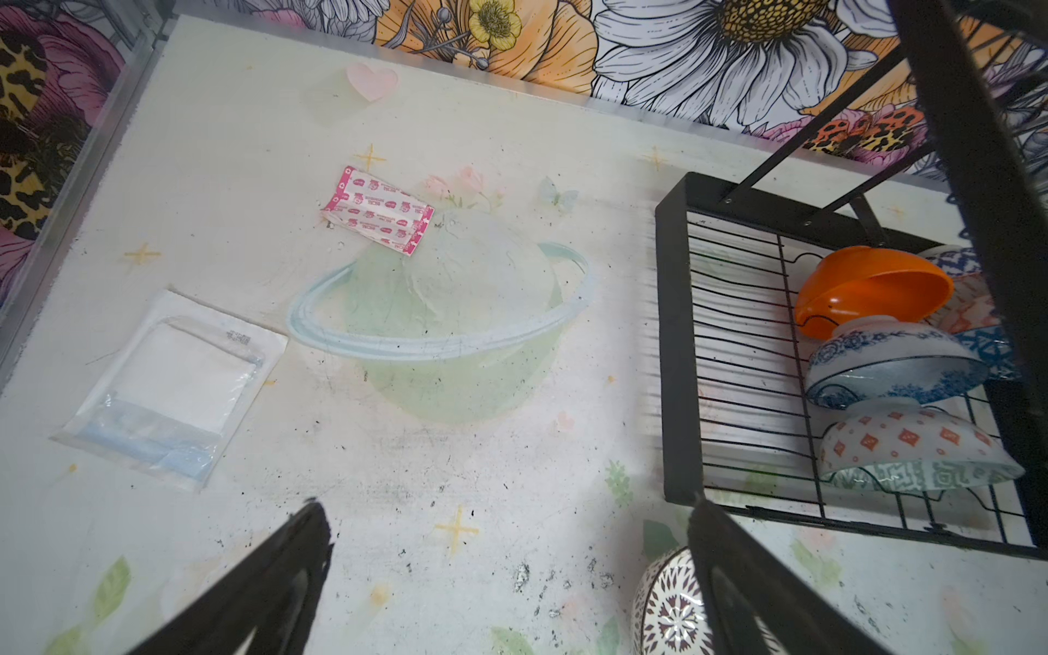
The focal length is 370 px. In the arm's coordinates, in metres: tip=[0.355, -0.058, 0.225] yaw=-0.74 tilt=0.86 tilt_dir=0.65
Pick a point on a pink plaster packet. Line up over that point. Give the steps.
Pink plaster packet: at (369, 206)
Going straight down, the gripper lands at: (452, 490)
Gap right in the image ≈ -0.089 m
Gap up in the image ≈ 0.231 m
Image right, in the arm's axes = (cos(yaw), sin(yaw)) = (cos(-0.74), sin(-0.74)) = (0.738, -0.674)
Image up, in the arm's axes = (-sin(yaw), cos(yaw)) = (0.674, 0.738)
Move = gap right × image right + gap up × image up = -0.089 × (0.738, -0.674) + 0.231 × (0.674, 0.738) = (0.090, 0.230) m
New position = tip + move = (0.355, -0.058) + (0.090, 0.230) = (0.445, 0.172) m
Length of the move = √(0.090² + 0.230²) = 0.247 m
Lined up already (within 0.02 m)? 0.247 ≥ 0.02, so no
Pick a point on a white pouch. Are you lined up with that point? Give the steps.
White pouch: at (158, 417)
Going straight down, the gripper lands at: (452, 490)
Gap right in the image ≈ -0.209 m
Gap up in the image ≈ 0.048 m
Image right, in the arm's axes = (cos(yaw), sin(yaw)) = (cos(-0.74), sin(-0.74)) = (0.738, -0.674)
Image up, in the arm's axes = (-sin(yaw), cos(yaw)) = (0.674, 0.738)
Move = gap right × image right + gap up × image up = -0.209 × (0.738, -0.674) + 0.048 × (0.674, 0.738) = (-0.122, 0.176) m
New position = tip + move = (0.355, -0.058) + (-0.122, 0.176) = (0.233, 0.118) m
Length of the move = √((-0.122)² + 0.176²) = 0.214 m
Lined up (within 0.02 m)? 0.214 ≥ 0.02, so no
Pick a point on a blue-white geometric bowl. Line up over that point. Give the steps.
Blue-white geometric bowl: at (882, 358)
Going straight down, the gripper lands at: (452, 490)
Gap right in the image ≈ 0.335 m
Gap up in the image ≈ 0.088 m
Image right, in the arm's axes = (cos(yaw), sin(yaw)) = (cos(-0.74), sin(-0.74)) = (0.738, -0.674)
Image up, in the arm's axes = (-sin(yaw), cos(yaw)) = (0.674, 0.738)
Move = gap right × image right + gap up × image up = 0.335 × (0.738, -0.674) + 0.088 × (0.674, 0.738) = (0.307, -0.161) m
New position = tip + move = (0.355, -0.058) + (0.307, -0.161) = (0.662, -0.219) m
Length of the move = √(0.307² + (-0.161)²) = 0.347 m
Lined up already (within 0.02 m)? 0.347 ≥ 0.02, so no
